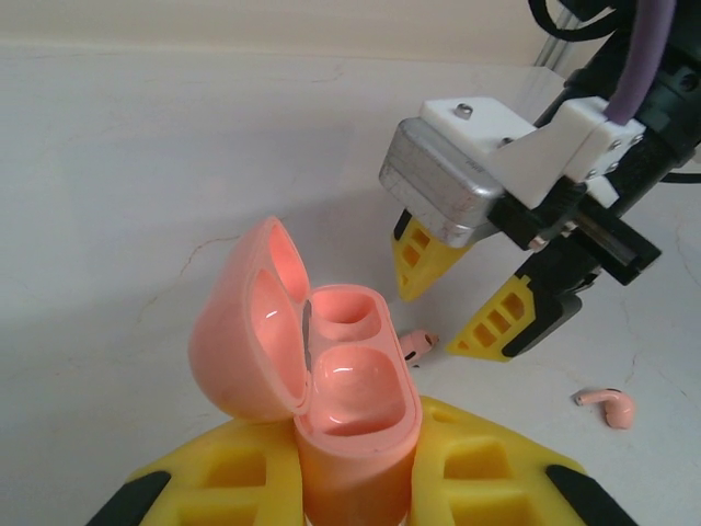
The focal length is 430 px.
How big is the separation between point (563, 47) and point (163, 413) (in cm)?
88.7

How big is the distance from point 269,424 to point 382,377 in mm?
22

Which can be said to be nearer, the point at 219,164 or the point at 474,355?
the point at 474,355

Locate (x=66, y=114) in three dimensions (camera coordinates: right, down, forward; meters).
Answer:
(-0.225, -0.115, 0.336)

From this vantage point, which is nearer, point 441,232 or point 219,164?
point 441,232

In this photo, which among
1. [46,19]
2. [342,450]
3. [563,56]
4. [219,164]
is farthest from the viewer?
[563,56]

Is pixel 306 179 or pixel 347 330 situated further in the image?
pixel 306 179

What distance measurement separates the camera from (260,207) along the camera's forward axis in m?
0.31

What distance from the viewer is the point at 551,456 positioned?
0.06m

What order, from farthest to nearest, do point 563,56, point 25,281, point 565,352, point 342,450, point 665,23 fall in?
point 563,56 > point 565,352 > point 25,281 > point 665,23 > point 342,450

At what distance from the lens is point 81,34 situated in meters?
0.43

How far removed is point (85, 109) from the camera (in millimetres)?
347

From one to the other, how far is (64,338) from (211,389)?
188 mm

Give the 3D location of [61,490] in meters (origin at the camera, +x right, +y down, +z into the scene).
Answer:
(-0.113, 0.090, 0.167)

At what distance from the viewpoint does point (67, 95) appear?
1.161 feet

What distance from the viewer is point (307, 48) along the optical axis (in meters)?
0.57

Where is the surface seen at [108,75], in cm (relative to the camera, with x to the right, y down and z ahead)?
(-22.3, -17.1, 39.2)

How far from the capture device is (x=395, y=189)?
147 mm

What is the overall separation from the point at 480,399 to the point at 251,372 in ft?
0.70

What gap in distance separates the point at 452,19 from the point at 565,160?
2.137 ft

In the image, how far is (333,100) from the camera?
466 mm

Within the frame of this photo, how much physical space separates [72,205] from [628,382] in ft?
1.24

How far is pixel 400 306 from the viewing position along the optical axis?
279mm
